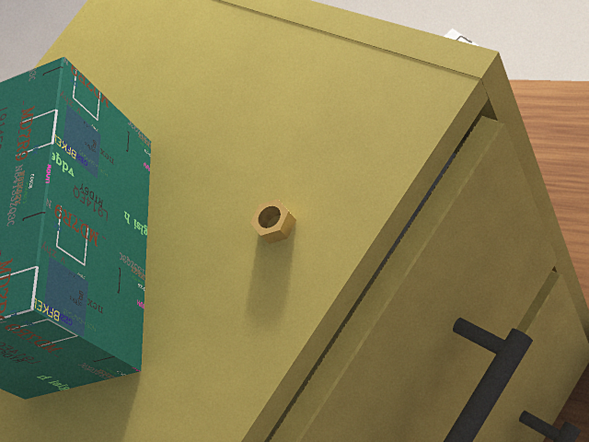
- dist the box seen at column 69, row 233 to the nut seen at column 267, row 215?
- 8.5 cm
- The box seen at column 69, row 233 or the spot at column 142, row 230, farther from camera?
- the spot at column 142, row 230
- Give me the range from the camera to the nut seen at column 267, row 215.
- 36.0 cm
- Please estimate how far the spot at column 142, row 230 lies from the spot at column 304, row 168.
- 8.3 cm
